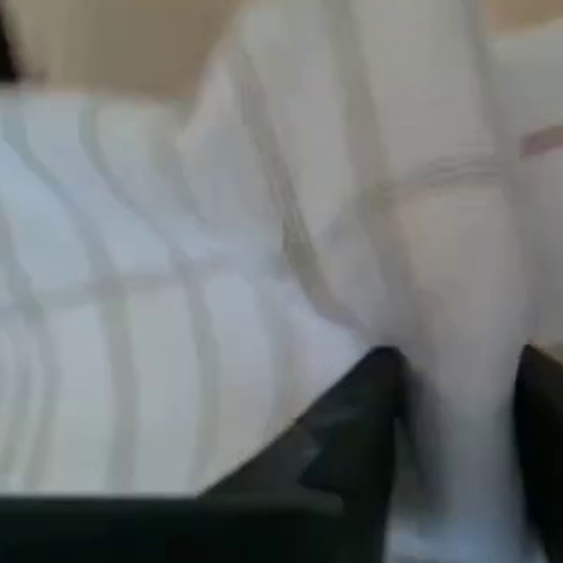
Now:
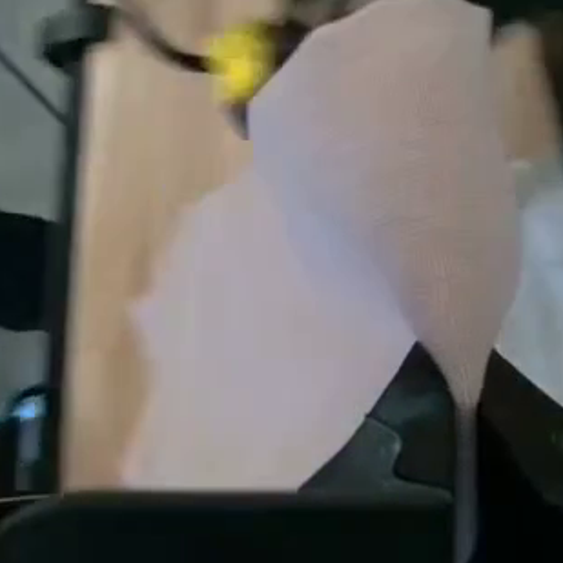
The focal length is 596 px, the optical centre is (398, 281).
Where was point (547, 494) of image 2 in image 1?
on the gripper
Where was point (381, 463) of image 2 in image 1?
on the gripper
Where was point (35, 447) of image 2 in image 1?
out of view
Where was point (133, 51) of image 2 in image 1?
out of view
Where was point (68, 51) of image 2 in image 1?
out of view
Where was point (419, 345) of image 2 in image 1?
on the gripper
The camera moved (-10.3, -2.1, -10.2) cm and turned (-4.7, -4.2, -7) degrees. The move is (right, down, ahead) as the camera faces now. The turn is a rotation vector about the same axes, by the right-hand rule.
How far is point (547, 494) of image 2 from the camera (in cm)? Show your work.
Match in image 1: it moves with the camera, so can't triangulate
Depth by eye ~ 5.9 cm
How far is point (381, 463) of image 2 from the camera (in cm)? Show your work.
Match in image 1: it moves with the camera, so can't triangulate
Depth by eye ~ 6.3 cm
